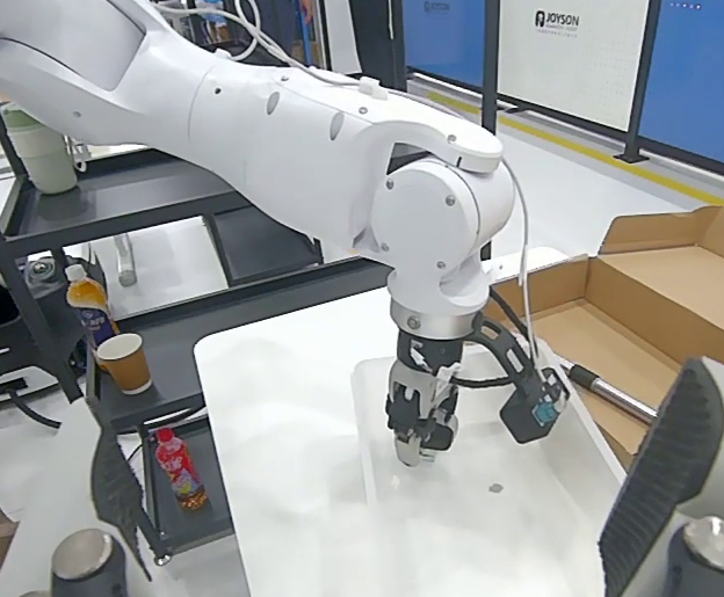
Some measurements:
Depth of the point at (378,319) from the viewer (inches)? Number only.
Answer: 29.3
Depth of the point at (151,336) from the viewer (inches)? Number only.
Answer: 50.3
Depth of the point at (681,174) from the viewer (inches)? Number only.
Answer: 108.2
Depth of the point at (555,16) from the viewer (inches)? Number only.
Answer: 126.2
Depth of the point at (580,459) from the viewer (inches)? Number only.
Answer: 18.1
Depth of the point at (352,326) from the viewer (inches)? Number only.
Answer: 28.8
